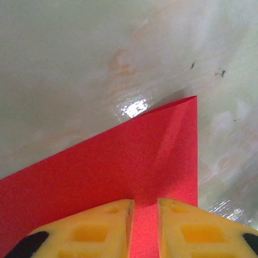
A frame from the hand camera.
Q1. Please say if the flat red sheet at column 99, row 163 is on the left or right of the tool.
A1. Left

